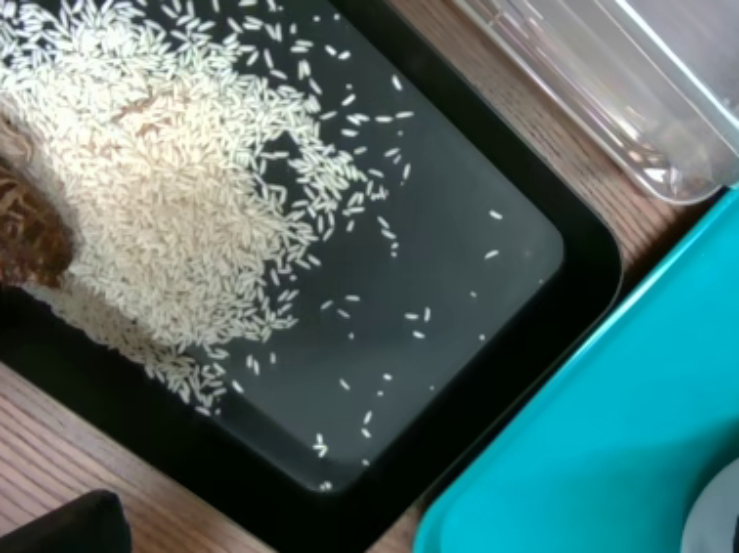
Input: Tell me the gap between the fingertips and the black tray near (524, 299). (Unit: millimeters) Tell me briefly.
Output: Looks like 197 mm.
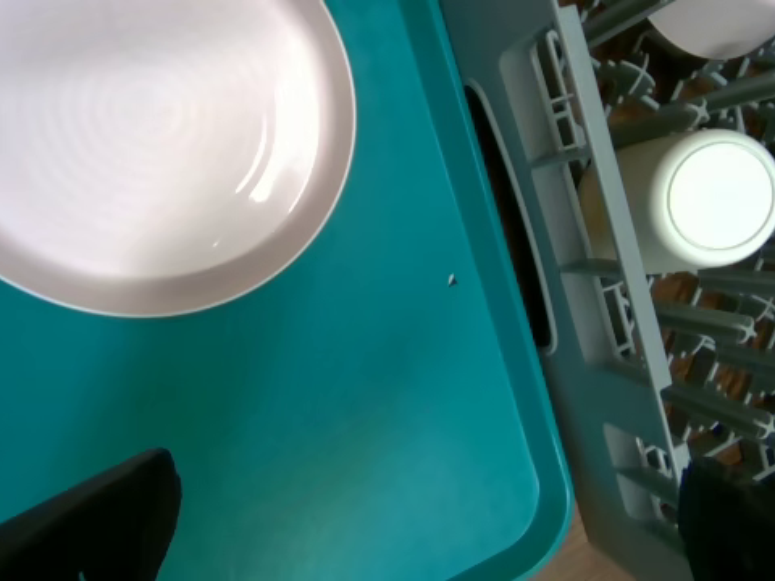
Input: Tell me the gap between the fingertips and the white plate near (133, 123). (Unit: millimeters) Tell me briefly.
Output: Looks like 228 mm.
